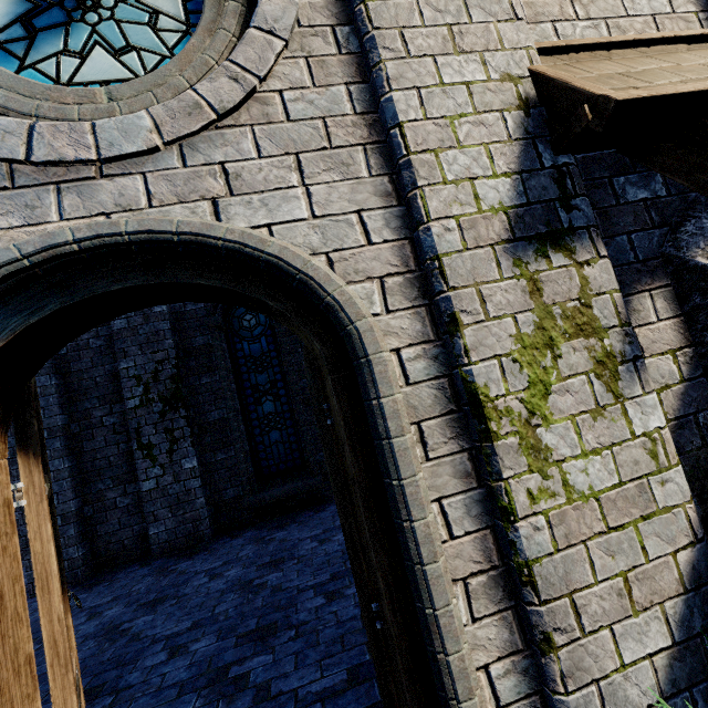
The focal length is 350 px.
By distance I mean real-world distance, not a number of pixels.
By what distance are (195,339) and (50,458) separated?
3104mm

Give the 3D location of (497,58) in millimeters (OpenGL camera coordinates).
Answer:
(810, 1674, -2002)

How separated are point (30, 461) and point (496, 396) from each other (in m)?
2.46

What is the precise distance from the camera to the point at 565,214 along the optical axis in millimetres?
1913

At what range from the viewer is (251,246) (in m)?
1.61

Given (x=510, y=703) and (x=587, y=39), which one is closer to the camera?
(x=510, y=703)

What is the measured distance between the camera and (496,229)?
1835mm

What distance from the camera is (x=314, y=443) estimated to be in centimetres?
707

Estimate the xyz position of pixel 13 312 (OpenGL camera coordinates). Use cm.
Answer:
(-154, 19, -161)

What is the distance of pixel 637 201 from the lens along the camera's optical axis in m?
2.26

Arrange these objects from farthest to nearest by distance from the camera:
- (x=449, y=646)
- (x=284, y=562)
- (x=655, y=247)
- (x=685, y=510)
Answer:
(x=284, y=562) > (x=655, y=247) > (x=685, y=510) > (x=449, y=646)

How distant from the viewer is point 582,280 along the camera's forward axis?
6.12 feet

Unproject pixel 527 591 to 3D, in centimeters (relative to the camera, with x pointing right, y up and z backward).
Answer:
(79, -108, -161)

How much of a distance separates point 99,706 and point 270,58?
188 inches

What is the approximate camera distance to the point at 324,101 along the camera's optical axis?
1926 millimetres

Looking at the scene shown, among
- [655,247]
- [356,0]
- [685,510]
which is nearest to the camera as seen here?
[685,510]

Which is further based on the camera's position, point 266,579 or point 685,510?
point 266,579

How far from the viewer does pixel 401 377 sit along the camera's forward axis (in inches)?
69.2

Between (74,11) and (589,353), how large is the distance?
346 centimetres

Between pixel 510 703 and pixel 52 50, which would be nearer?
pixel 510 703

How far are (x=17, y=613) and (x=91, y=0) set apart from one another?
3333 mm

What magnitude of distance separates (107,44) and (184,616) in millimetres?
5072

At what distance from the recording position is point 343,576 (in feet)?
12.8
